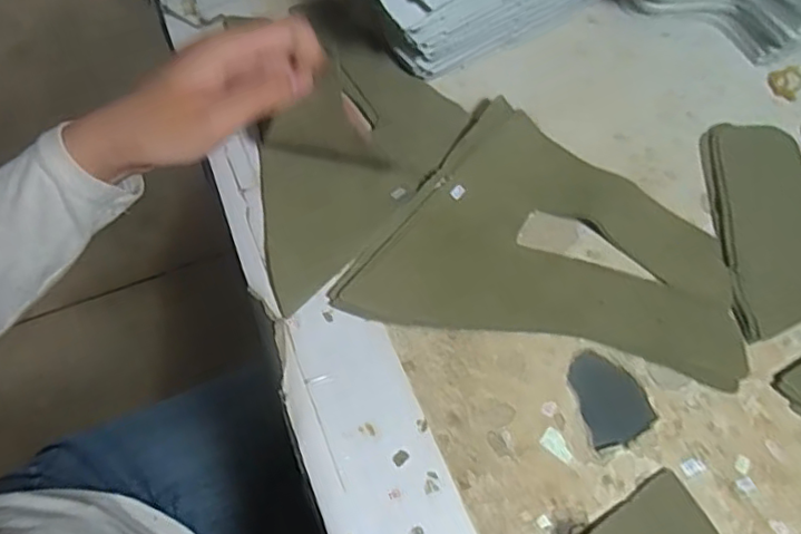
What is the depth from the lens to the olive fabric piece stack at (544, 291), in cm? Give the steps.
Edges: (330, 291), (747, 374)
Actual size parallel to the image plane ≈ 22.4 cm
Size in pixels = √((747 - 330)² + (374 - 291)²) = 425 px
Focal length ≈ 650 px
Depth = focal length × actual size / size in pixels = 650 × 22.4 / 425 = 34.3 cm
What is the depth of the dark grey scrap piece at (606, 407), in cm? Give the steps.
Edges: (589, 350), (626, 446)
Actual size parallel to the image plane ≈ 4.9 cm
Size in pixels = √((626 - 589)² + (446 - 350)²) = 103 px
Depth = focal length × actual size / size in pixels = 650 × 4.9 / 103 = 30.9 cm
